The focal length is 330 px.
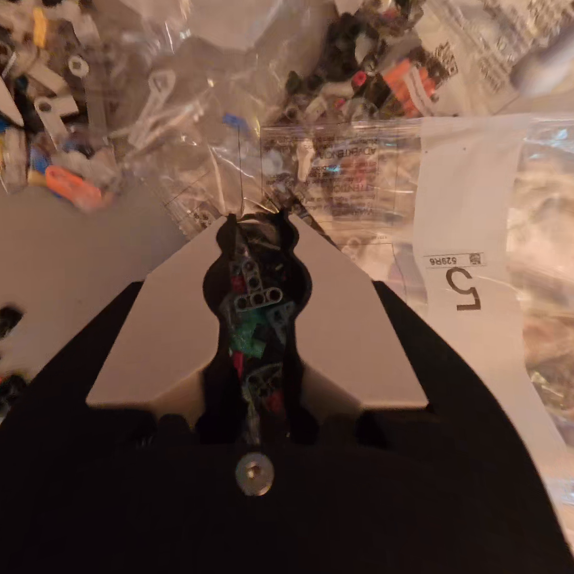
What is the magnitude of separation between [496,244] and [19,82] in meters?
0.225

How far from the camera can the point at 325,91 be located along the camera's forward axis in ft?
0.481

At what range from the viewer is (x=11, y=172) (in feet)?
0.422

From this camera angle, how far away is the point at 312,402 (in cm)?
7.7

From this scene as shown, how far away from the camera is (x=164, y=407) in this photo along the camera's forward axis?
0.064 metres

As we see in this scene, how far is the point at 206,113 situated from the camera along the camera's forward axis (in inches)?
5.87

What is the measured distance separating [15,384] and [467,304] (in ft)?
0.678

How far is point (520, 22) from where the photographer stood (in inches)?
6.13

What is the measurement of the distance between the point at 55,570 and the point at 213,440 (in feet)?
0.421

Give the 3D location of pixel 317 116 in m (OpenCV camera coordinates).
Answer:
(0.014, -0.082, 0.147)

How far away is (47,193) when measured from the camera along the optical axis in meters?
0.142

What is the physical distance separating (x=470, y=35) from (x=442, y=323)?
0.462 feet

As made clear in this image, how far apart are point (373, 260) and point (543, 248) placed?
8.2 cm

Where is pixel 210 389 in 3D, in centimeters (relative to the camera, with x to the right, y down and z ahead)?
(-1.7, 2.2, 7.3)

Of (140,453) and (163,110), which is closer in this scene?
(140,453)

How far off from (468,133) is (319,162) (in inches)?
2.56

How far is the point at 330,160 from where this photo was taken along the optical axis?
14.5 cm

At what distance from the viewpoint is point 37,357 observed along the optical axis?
14.9cm

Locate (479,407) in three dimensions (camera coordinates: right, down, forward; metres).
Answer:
(0.037, 0.022, 0.070)
